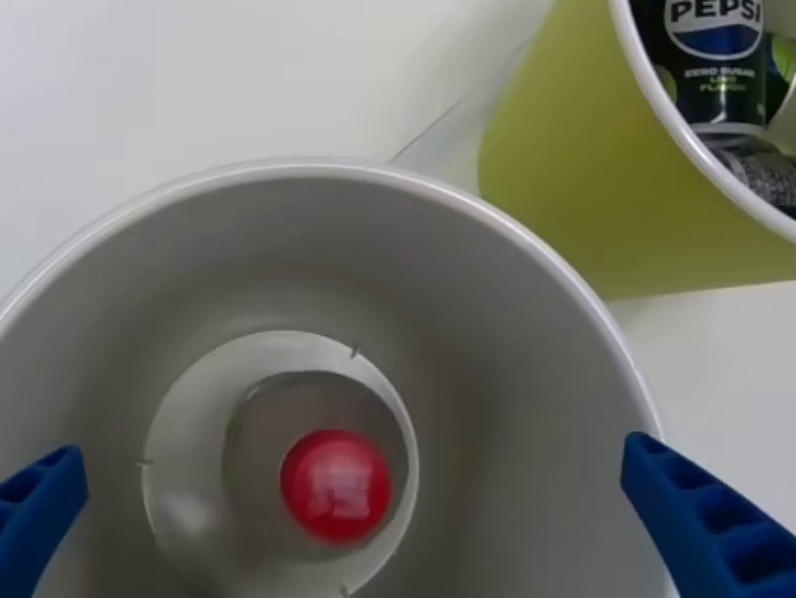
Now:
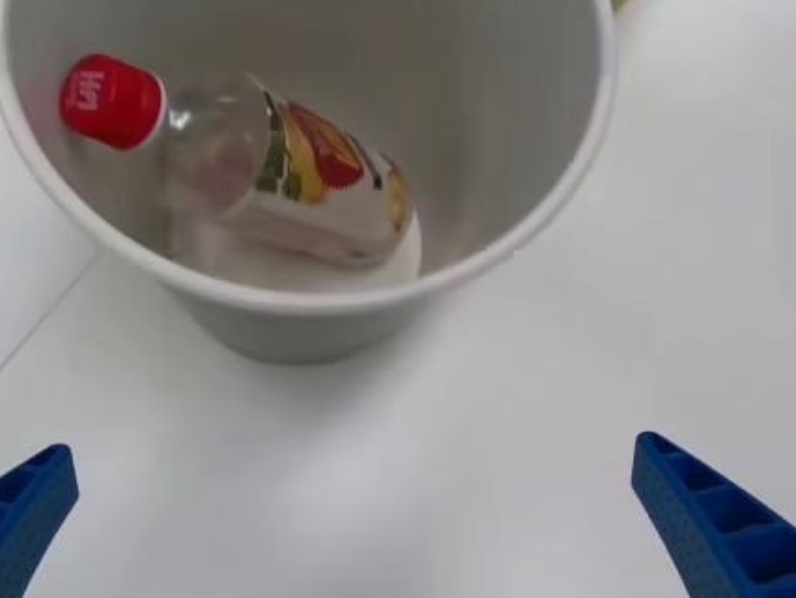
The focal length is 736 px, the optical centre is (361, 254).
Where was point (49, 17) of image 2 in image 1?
[4, 414]
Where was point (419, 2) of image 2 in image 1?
[471, 348]
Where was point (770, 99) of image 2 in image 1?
out of view
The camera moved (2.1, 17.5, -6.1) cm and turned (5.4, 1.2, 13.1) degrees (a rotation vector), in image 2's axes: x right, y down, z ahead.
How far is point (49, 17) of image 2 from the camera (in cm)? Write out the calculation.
Match in image 1: (4, 414)
Lens distortion: small
Without the rotation = (4, 414) rotated by (-5.4, -1.2, -13.1) degrees = (29, 573)
Parallax in y = 573 − 17 = 556 px
Pixels from centre = 573 − 254 = 319 px
Depth = (focal length × move down − pixels from centre × move ahead) ÷ parallax = (736 × 17.5 − 319 × (-6.1)) ÷ 556 = (12880 − (-1945.9)) ÷ 556 = 14825.9 ÷ 556 = 26.7 cm
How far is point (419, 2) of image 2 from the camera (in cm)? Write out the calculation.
Match in image 1: (471, 348)
Lens distortion: small
Without the rotation = (471, 348) rotated by (-5.4, -1.2, -13.1) degrees = (484, 392)
Parallax in y = 392 − 2 = 390 px
Pixels from centre = 392 − 254 = 138 px
Depth = (focal length × move down − pixels from centre × move ahead) ÷ parallax = (736 × 17.5 − 138 × (-6.1)) ÷ 390 = (12880 − (-841.8)) ÷ 390 = 13721.8 ÷ 390 = 35.2 cm
